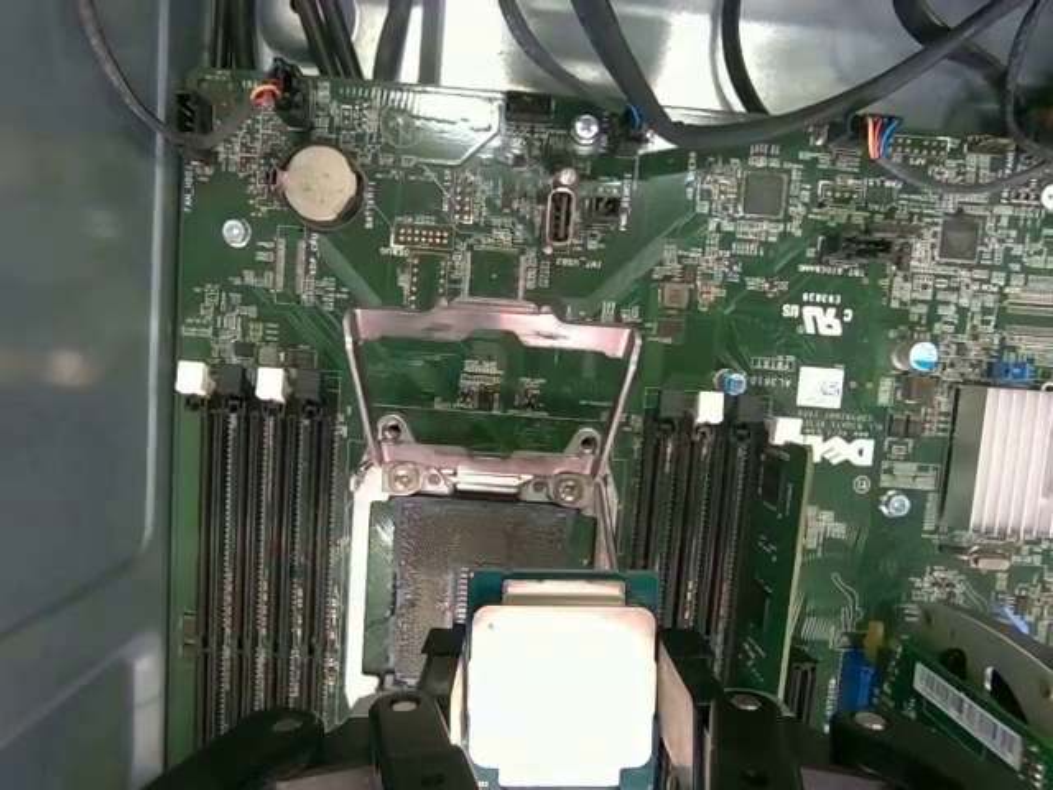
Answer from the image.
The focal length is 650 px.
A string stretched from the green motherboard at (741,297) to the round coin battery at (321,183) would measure 12 centimetres.
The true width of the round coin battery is 2 centimetres.
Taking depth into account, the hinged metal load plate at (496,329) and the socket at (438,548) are 7 centimetres apart.
